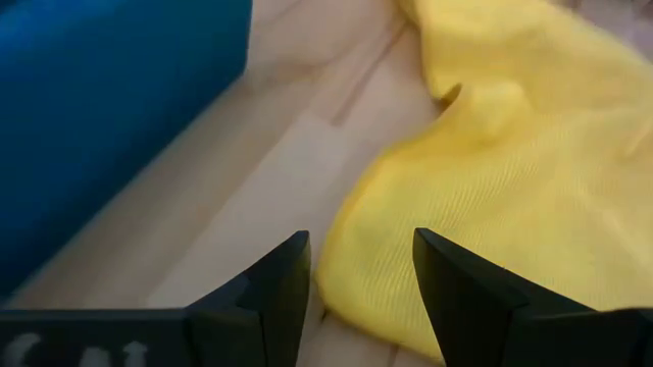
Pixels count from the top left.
- left or right: gripper position relative to the yellow towel @ (522, 177) in the image?
- left
- Is the blue cloth @ (116, 65) to the left or right of the yellow towel @ (522, 177) in the image?
- left
- In this image, which way should the gripper move vertically to get farther from the blue cloth @ (116, 65)? Answer up or down.
- down
- In the image, to move the yellow towel @ (522, 177) to the blue cloth @ (116, 65), is the direction down or up?
- up
- Would the gripper's fingertips stop short of the yellow towel @ (522, 177) on a forward move of 25 mm? Answer yes or no.
- yes
- The blue cloth @ (116, 65) stays put; to reach it, must the yellow towel @ (522, 177) move farther from the camera or closer to it?
- closer
